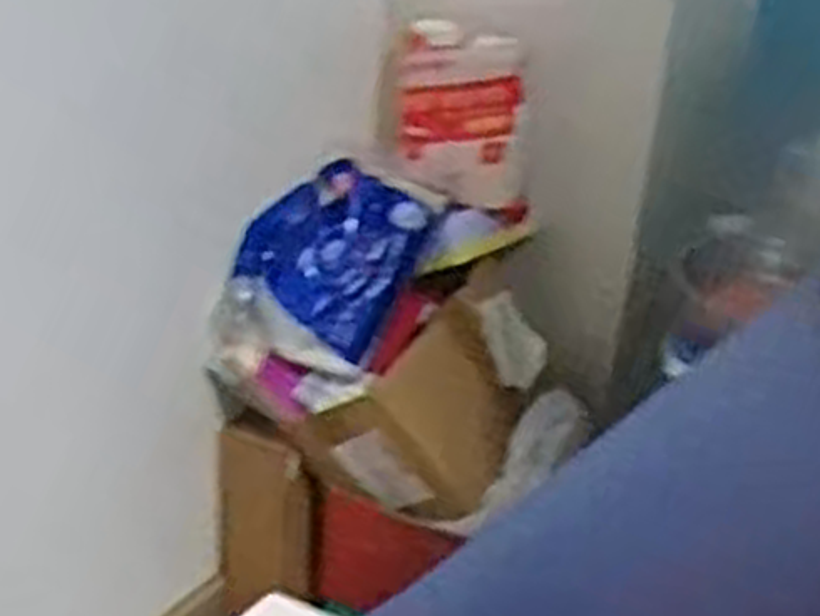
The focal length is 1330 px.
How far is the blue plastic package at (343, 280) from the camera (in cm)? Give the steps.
Opposite edges: (369, 169), (276, 355)
Physical size ≈ 21.1 cm
Apparent size = sqrt((369 - 276)^2 + (355 - 169)^2) = 208 px
Depth = focal length * physical size / apparent size = 1330 * 21.1 / 208 = 134.9 cm
